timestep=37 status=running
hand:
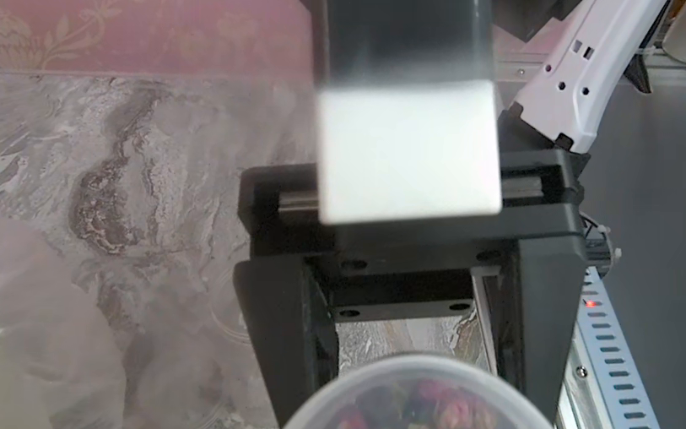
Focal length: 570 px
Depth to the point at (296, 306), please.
6.3 inches
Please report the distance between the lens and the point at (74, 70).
30.8 inches
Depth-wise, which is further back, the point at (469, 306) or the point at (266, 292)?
The point at (469, 306)
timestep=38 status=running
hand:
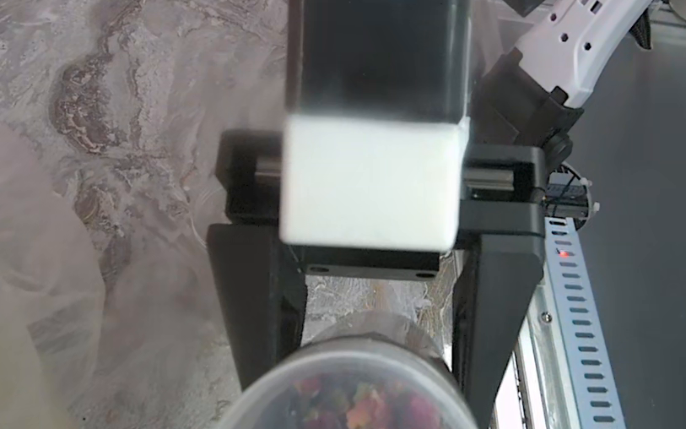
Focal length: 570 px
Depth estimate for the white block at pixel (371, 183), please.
3.7 inches
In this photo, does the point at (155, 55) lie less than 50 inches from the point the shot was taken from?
Yes
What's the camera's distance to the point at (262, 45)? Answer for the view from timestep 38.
24.7 inches
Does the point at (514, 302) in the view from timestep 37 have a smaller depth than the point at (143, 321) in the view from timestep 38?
Yes
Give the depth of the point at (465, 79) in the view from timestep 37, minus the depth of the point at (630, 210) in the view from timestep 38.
-19.0 inches
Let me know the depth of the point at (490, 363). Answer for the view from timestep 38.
6.4 inches
